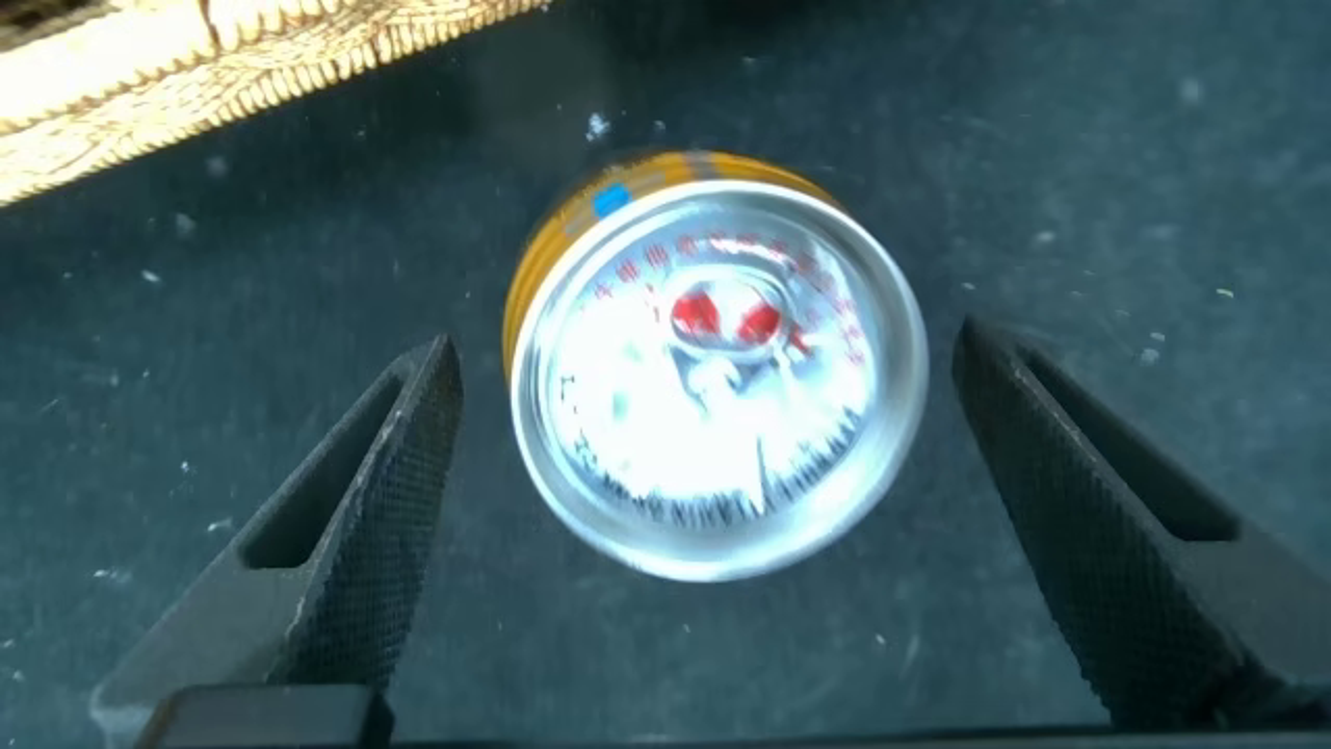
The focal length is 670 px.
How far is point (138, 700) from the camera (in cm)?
6.4
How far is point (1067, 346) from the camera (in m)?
0.194
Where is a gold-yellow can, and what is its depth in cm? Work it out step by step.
Location: (718, 377)
Edge pixels: (504, 367), (926, 367)
Span in pixels = 926 − 504 = 422 px
Real span ≈ 6.0 cm
Distance from the camera = focal length × real span ÷ span in pixels = 670 × 6.0 ÷ 422 = 9.5 cm
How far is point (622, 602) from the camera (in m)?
0.210
